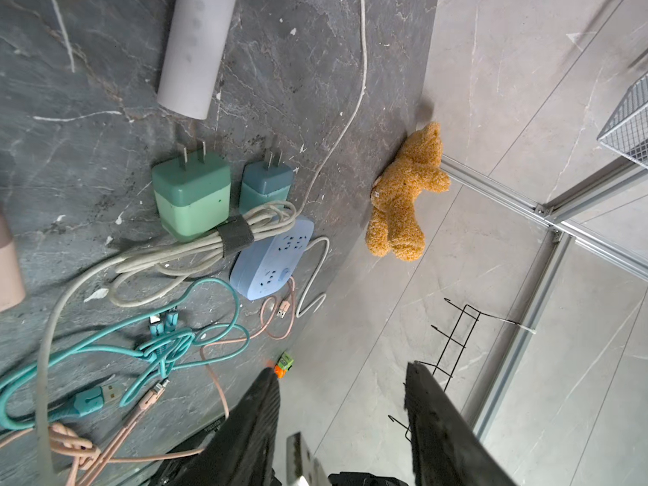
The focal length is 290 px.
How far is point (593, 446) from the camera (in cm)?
64.6
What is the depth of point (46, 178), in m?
0.131
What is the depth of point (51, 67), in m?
0.115
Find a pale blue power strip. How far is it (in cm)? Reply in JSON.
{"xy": [268, 259], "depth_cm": 30.1}
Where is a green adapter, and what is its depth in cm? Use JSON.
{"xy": [192, 181], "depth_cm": 17.2}
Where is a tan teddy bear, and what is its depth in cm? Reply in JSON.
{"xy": [414, 174], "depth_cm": 62.0}
